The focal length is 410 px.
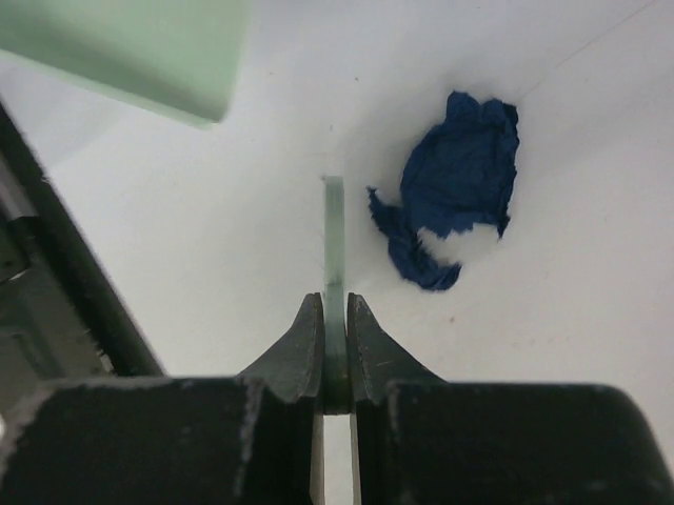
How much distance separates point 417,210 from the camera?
0.339m

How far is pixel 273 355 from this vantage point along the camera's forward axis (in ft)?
0.300

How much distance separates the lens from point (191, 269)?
360 millimetres

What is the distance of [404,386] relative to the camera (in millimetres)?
35

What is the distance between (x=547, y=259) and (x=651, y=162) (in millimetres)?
111

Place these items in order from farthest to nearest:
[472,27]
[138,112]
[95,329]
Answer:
1. [95,329]
2. [138,112]
3. [472,27]

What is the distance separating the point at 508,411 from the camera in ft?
0.109

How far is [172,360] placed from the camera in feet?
1.215

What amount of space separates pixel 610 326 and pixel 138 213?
415mm

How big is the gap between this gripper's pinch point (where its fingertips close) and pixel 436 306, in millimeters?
218

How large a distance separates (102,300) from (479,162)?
1.151ft

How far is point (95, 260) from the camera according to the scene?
0.368 m

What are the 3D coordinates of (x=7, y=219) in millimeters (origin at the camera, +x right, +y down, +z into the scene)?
(-297, -32, 363)

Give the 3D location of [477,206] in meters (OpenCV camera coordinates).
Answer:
(0.111, -0.040, 0.335)

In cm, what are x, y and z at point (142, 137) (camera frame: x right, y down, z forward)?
(-17.1, -10.1, 35.1)

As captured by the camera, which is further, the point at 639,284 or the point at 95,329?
the point at 95,329

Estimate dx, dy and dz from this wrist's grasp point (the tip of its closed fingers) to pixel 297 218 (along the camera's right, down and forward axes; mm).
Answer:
(-36, -48, 200)

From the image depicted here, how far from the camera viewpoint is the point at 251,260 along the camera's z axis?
1.168 ft

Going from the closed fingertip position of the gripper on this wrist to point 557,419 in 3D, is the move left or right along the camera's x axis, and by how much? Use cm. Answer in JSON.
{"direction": "right", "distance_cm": 1.9}

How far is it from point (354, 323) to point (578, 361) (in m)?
0.317

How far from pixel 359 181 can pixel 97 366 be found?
29.0 cm

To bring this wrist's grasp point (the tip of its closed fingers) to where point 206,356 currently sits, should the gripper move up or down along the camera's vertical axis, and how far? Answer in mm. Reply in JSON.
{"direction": "down", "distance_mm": 74}

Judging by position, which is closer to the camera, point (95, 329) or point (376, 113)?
point (376, 113)

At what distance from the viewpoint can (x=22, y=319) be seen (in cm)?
37.2

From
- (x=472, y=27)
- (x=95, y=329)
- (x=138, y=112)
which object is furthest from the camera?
(x=95, y=329)

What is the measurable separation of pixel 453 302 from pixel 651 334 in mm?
167
